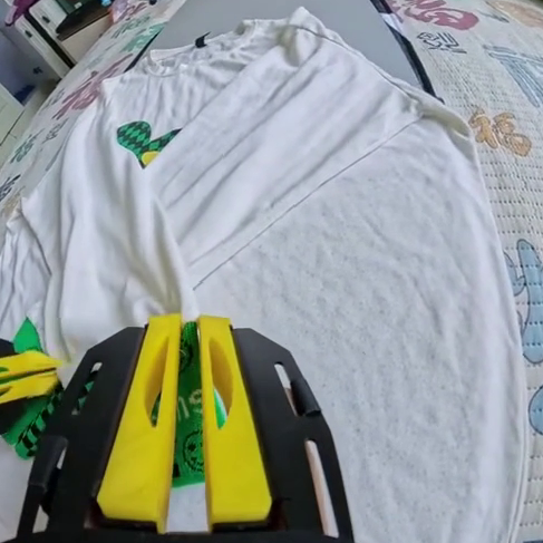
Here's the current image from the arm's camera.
Looking from the camera, how much further away is pixel (455, 271) than pixel (380, 408)?
A) 17 centimetres
B) 9 centimetres
C) 4 centimetres
D) 35 centimetres
C)
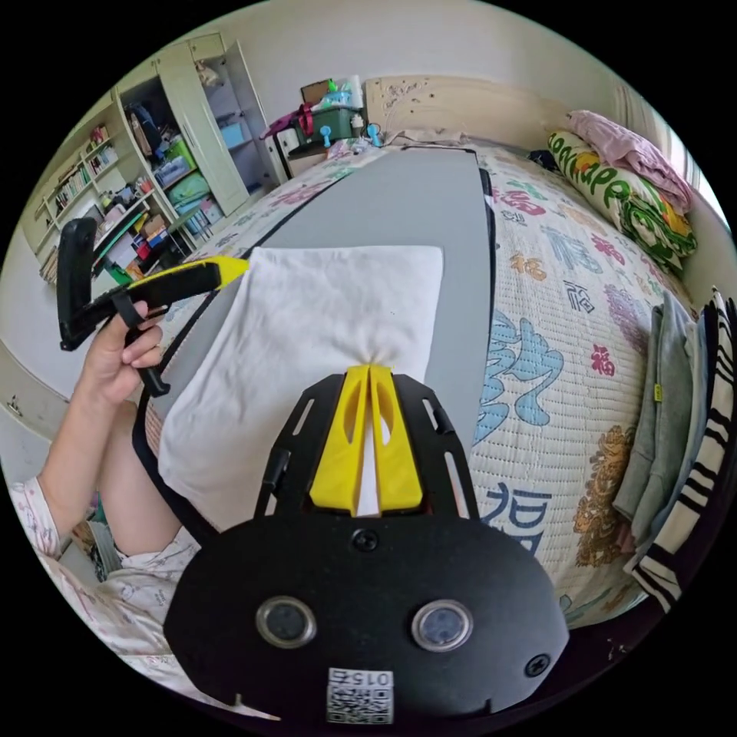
Looking from the camera, how much further away is pixel (550, 259) than pixel (198, 407)?
A) 21 centimetres
B) 4 centimetres
C) 7 centimetres
D) 12 centimetres
C)
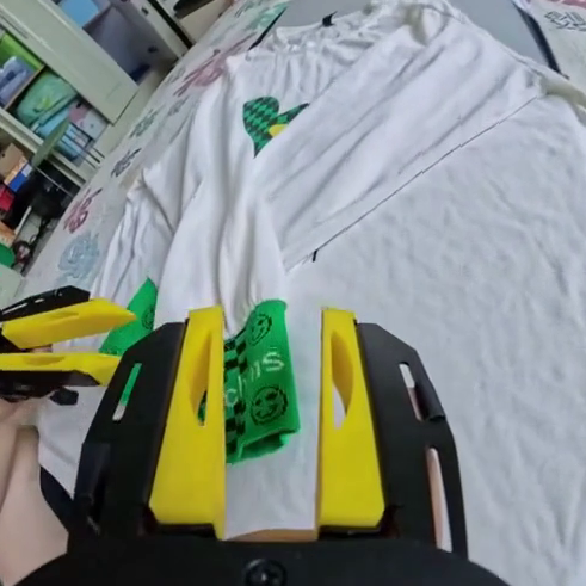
Looking from the camera, how much further away is pixel (511, 185) than pixel (103, 452)?
A) 45 centimetres
B) 5 centimetres
C) 10 centimetres
D) 21 centimetres
D)
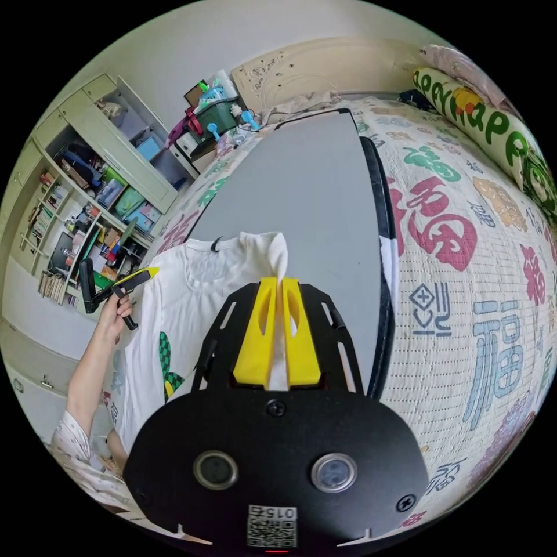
Looking from the camera, how much further away is pixel (206, 245) than pixel (340, 217)?
A) 22 centimetres
B) 32 centimetres
C) 46 centimetres
D) 15 centimetres
D)
